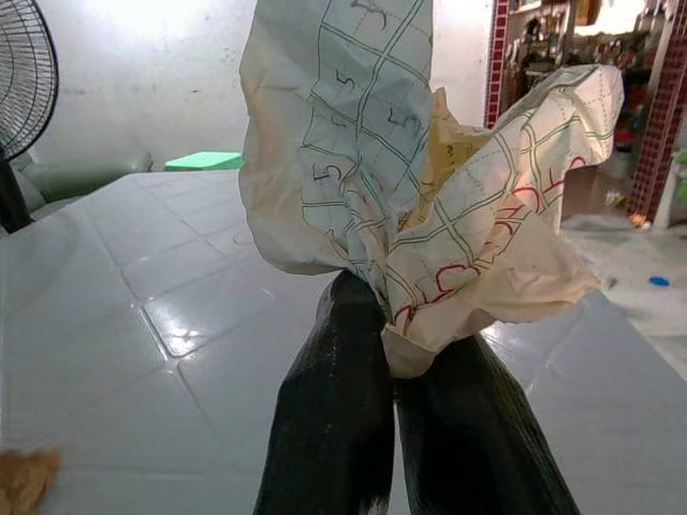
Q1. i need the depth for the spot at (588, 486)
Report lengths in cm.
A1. It's 23.1 cm away.

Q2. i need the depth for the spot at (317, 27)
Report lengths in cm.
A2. It's 10.7 cm away.

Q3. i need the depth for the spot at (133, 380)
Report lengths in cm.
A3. It's 33.0 cm away.

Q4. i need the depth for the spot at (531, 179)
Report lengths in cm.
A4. It's 7.3 cm away.

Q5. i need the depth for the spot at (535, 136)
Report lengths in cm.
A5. It's 7.3 cm away.

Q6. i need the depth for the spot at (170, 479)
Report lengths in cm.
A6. It's 25.0 cm away.

